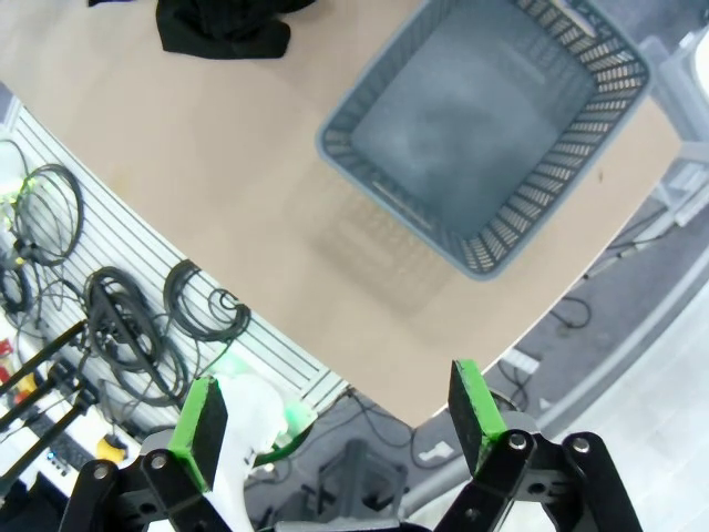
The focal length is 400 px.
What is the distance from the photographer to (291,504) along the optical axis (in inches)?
75.59

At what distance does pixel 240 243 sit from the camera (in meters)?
0.539

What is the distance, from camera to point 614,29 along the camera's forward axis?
0.944 feet

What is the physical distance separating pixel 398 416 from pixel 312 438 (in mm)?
1353

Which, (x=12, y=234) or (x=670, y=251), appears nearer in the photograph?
(x=12, y=234)

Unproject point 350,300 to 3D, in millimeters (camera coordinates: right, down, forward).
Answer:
(-5, 37, 544)

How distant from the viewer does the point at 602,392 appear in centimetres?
143.9

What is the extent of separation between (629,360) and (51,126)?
6.540 ft

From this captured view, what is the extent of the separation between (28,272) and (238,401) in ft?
2.168

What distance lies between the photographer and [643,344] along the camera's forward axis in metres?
1.374

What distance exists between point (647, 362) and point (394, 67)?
1.576 m

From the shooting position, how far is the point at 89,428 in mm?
843

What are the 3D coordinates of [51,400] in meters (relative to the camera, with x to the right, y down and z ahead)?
(-0.820, 0.344, 0.832)

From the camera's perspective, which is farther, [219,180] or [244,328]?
[244,328]

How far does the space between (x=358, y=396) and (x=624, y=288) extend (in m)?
1.213

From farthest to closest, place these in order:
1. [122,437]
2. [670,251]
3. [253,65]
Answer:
[670,251], [122,437], [253,65]

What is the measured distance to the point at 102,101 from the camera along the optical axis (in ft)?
1.636

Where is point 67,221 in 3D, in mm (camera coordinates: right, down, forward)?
(-638, -117, 730)

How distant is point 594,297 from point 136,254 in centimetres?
154.2

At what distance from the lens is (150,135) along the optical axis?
50.7 centimetres

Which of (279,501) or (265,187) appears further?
(279,501)

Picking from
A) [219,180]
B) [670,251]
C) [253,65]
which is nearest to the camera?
[253,65]

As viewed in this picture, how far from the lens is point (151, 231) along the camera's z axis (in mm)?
713
